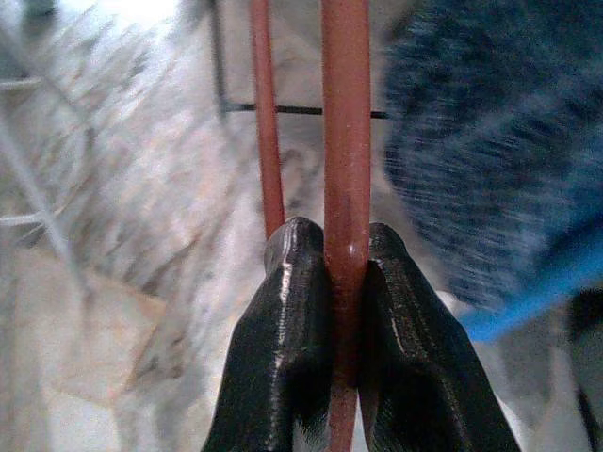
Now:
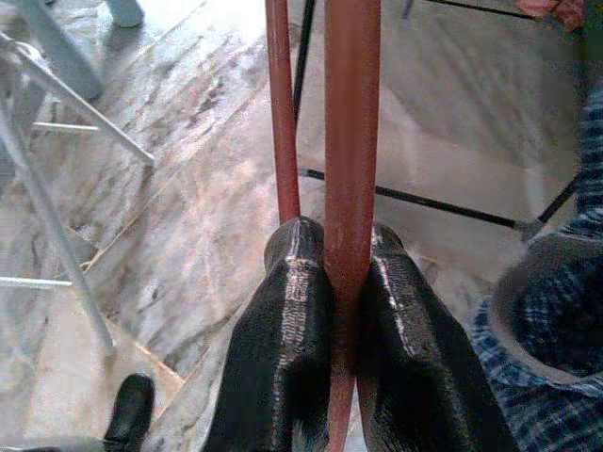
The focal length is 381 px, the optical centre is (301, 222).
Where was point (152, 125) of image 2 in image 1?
[85, 95]
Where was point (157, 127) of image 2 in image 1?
[91, 96]
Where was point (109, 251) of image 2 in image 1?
[67, 209]
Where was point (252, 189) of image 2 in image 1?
[193, 133]
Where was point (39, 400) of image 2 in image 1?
[23, 353]
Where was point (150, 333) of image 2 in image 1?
[123, 270]
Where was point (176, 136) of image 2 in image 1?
[111, 100]
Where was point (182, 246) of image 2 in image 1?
[138, 191]
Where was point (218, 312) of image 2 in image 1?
[184, 239]
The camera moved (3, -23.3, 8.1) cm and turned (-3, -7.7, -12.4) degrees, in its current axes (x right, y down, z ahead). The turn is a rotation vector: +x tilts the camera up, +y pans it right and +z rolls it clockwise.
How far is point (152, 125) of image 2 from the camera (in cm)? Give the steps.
In image 1: (85, 95)
Lens distortion: small
Corrected for the turn = (85, 95) rotated by (3, 7.7, 12.4) degrees = (176, 44)
Shift in y = 44 − 125 = -81 px
Pixels from centre = 44 − 222 = -178 px
Depth = (focal length × move down − pixels from centre × move ahead) ÷ shift = (381 × (-23.3) − (-178) × 8.1) ÷ (-81) = (-8877.3 − (-1441.8)) ÷ (-81) = -7435.5 ÷ (-81) = 91.8 cm
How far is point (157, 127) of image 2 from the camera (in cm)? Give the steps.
In image 1: (91, 96)
Lens distortion: small
Corrected for the turn = (91, 96) rotated by (3, 7.7, 12.4) degrees = (182, 46)
Shift in y = 46 − 127 = -81 px
Pixels from centre = 46 − 222 = -176 px
Depth = (focal length × move down − pixels from centre × move ahead) ÷ shift = (381 × (-23.3) − (-176) × 8.1) ÷ (-81) = (-8877.3 − (-1425.6)) ÷ (-81) = -7451.7 ÷ (-81) = 92.0 cm
